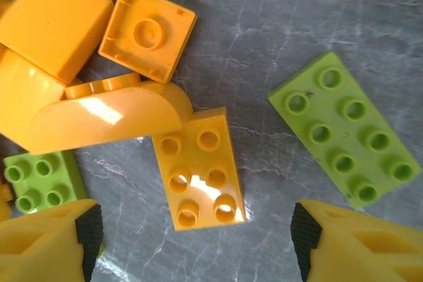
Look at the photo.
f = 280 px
- Camera view: the green eight-stud plate located at (343, 126) left or right of the gripper?
- right
- how far do the fingers have to go forward to get to the green eight-stud plate located at (343, 126)
- about 32 millimetres
- how far ahead of the gripper tips is the orange six-stud brick located at (197, 171) along its axis
- about 25 millimetres
